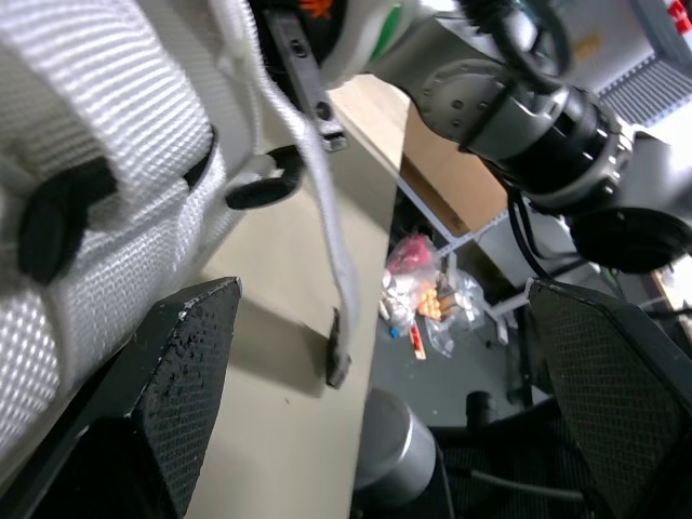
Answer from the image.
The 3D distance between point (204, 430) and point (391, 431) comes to 27.8 cm.
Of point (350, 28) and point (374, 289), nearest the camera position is point (350, 28).
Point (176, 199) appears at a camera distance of 7.0 cm.
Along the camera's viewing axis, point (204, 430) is 7.8 cm out.
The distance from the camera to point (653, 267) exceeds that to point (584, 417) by 16.6 cm.
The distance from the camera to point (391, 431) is 32.9 cm.
